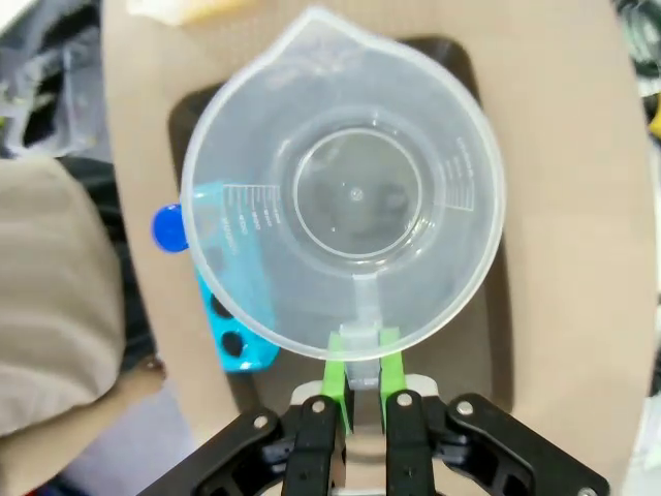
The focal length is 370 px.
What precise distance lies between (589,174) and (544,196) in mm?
60

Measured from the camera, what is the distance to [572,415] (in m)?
0.360

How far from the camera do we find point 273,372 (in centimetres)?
38.4

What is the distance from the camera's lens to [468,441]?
9.1 cm

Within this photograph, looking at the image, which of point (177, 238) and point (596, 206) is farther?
point (596, 206)

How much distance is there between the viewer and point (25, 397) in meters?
0.288

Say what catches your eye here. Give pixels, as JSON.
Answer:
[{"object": "jug", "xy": [346, 196]}]

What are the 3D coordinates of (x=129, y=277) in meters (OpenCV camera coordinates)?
(-0.294, 0.034, 0.487)

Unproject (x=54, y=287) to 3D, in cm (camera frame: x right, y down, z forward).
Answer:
(-31.6, 3.8, 34.2)

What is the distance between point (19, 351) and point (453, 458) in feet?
1.343

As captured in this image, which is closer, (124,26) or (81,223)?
(124,26)

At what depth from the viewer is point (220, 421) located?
0.409 meters

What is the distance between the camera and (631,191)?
310 mm

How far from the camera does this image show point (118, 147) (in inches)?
14.25

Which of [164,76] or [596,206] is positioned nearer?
[596,206]

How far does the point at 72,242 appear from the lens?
37.8cm

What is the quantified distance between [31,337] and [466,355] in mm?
461

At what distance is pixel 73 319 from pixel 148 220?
156 millimetres
